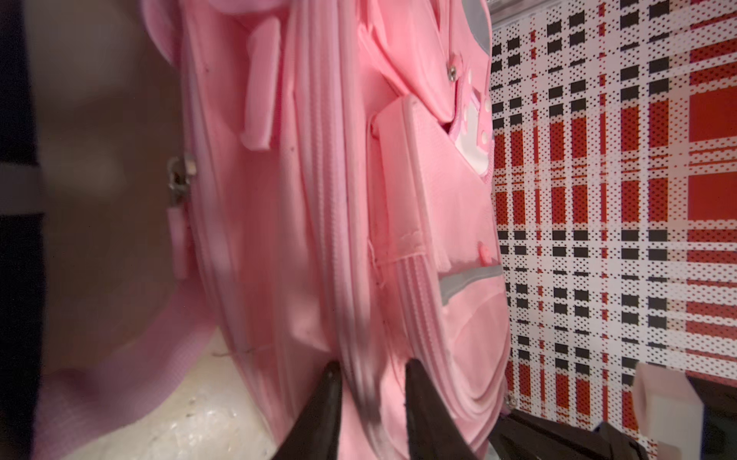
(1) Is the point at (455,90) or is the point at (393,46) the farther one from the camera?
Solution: the point at (455,90)
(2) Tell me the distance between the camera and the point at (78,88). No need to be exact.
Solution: 8 centimetres
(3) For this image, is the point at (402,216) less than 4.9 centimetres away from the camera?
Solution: no
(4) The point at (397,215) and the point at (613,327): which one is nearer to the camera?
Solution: the point at (397,215)
